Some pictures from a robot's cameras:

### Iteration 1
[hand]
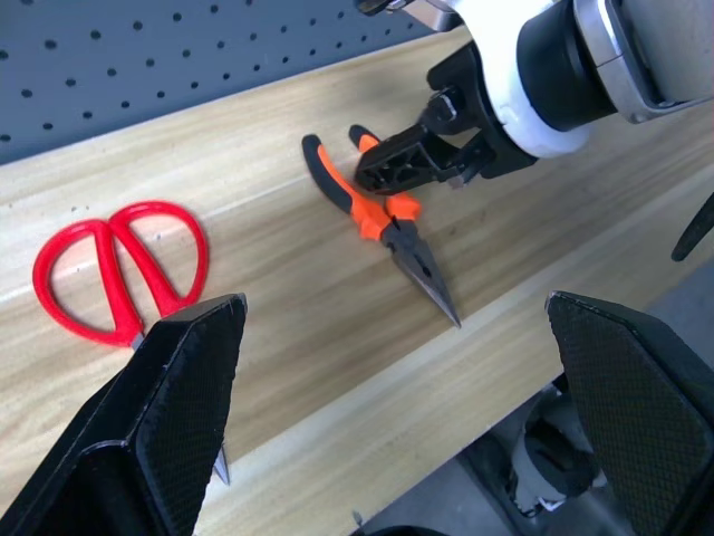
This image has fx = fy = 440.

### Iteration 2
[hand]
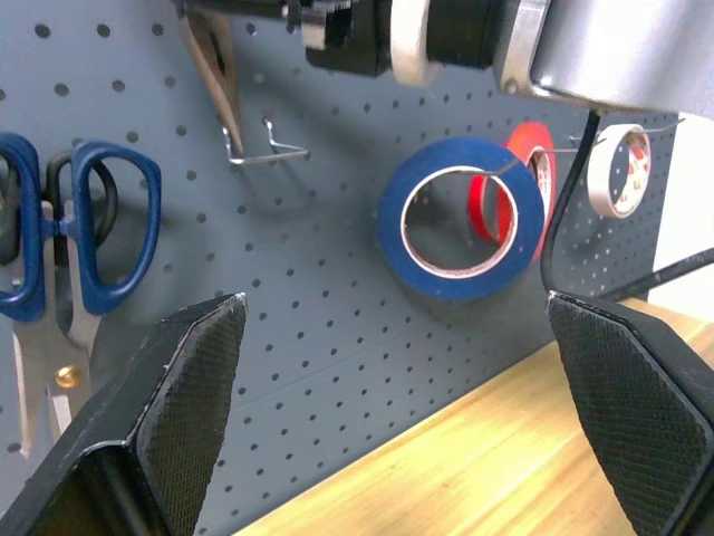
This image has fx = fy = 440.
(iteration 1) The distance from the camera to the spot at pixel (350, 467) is 21.9 centimetres.

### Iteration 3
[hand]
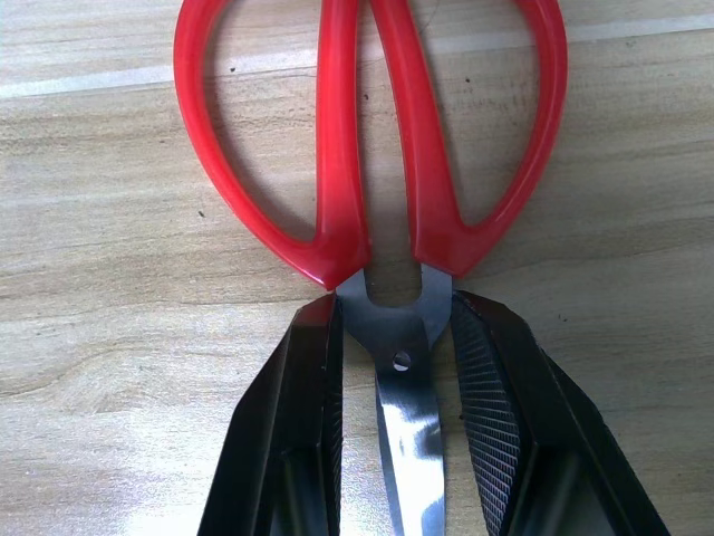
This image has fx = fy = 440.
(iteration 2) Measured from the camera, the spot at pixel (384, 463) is 36.7 centimetres away.
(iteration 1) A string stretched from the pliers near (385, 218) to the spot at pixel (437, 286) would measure 5.5 centimetres.
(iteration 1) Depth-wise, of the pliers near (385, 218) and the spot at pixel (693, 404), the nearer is the spot at pixel (693, 404).
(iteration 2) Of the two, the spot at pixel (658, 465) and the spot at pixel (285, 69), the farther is the spot at pixel (285, 69).
